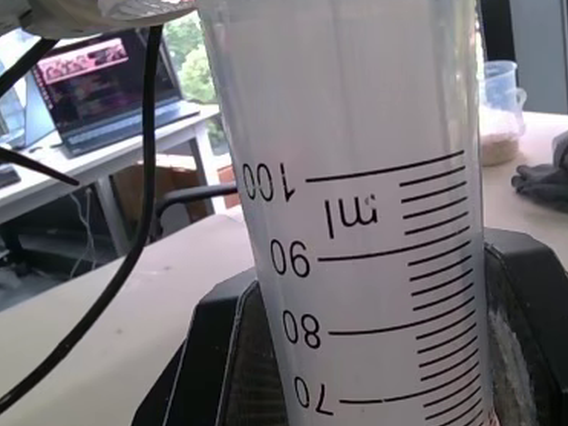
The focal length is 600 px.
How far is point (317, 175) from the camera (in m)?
0.073
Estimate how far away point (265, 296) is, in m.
0.085
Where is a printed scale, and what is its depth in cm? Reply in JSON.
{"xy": [365, 262], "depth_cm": 7.5}
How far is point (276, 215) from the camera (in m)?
0.077
